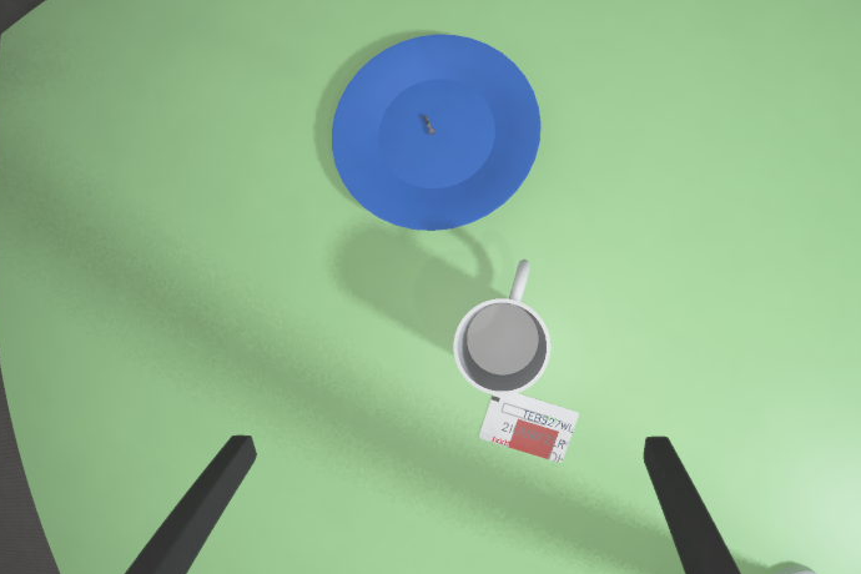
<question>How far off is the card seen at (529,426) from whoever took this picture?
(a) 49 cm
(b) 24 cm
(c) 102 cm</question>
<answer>a</answer>
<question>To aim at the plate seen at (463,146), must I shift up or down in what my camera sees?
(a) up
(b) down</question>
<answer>a</answer>
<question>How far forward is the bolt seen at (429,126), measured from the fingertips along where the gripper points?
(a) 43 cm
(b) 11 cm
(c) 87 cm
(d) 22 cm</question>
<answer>a</answer>
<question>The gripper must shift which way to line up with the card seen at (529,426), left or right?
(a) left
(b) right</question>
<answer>b</answer>
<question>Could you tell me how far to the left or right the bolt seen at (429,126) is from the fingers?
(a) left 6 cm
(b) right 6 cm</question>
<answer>a</answer>
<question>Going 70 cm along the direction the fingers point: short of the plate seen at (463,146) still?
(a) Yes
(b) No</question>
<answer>b</answer>
